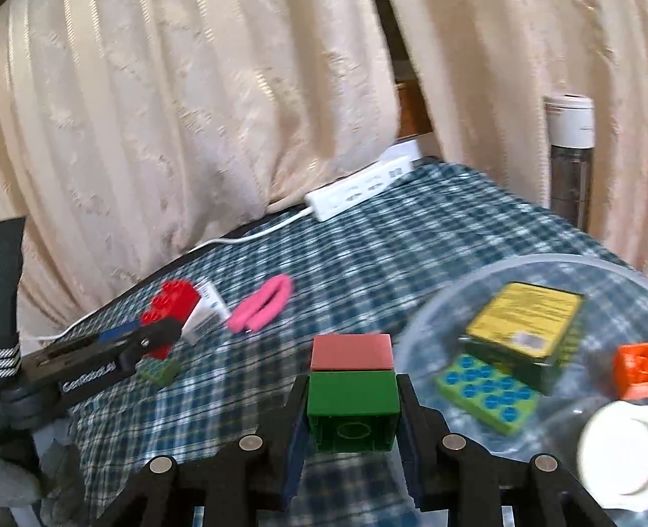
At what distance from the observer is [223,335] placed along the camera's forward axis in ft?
1.068

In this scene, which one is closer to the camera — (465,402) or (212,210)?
(465,402)

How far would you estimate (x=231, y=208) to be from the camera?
20.95 inches

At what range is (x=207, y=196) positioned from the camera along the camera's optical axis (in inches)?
19.93

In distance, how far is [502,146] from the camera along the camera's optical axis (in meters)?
0.467

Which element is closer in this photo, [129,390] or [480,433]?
[480,433]

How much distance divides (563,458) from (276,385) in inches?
8.62

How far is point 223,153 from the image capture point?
444 millimetres

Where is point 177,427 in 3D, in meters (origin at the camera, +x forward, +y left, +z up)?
(0.235, 0.141, -0.146)

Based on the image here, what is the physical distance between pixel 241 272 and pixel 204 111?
252 mm

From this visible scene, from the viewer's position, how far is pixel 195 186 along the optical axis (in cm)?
48.7

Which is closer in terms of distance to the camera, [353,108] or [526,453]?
[526,453]

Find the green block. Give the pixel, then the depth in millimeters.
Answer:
(352, 417), 98 millimeters

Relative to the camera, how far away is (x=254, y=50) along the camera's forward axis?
0.422 metres

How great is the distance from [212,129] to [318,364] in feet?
1.397

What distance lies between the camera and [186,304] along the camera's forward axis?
0.220m

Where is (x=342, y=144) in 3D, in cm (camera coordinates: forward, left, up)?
(42.1, -2.3, 17.1)

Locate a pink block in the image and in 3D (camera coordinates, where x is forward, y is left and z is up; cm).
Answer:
(352, 352), at (11.4, -1.1, -3.4)

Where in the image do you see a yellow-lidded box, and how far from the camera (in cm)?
(524, 322), 15.4 cm

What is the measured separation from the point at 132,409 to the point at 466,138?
0.686 meters
